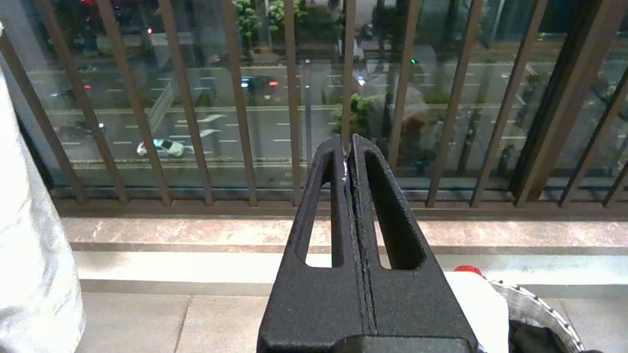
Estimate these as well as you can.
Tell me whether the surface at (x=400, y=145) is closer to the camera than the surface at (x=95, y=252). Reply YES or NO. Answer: YES
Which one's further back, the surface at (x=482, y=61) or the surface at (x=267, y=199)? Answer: The surface at (x=267, y=199)
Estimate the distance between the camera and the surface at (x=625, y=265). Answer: 119.3 centimeters
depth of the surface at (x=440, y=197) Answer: 117.0 centimeters
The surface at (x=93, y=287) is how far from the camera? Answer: 129.3 centimeters
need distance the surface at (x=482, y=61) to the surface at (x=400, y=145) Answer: 27.8 centimeters
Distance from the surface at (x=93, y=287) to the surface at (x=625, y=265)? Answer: 162.0 centimeters
